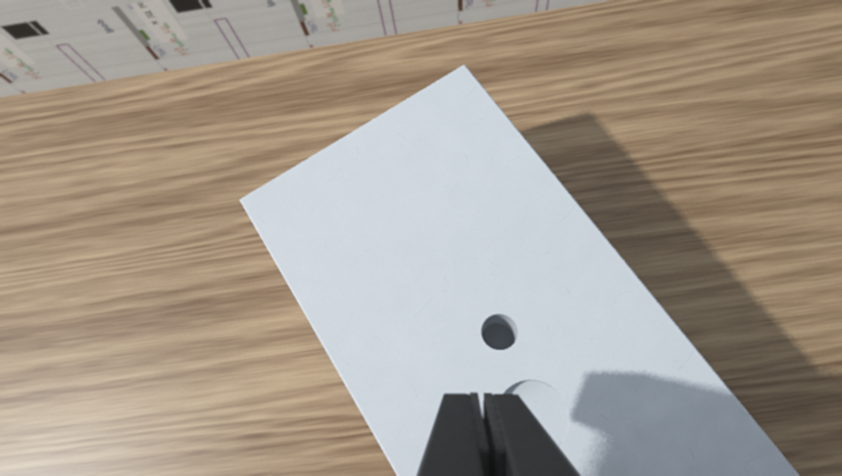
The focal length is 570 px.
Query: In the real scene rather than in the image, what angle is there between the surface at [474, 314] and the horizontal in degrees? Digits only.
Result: 0
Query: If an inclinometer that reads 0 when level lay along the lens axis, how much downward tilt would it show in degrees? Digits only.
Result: 71
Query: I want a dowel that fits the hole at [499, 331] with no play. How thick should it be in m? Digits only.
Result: 0.010
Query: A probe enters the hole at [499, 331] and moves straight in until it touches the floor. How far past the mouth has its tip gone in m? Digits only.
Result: 0.015
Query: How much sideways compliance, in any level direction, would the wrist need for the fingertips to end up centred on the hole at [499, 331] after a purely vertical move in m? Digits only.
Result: 0.025
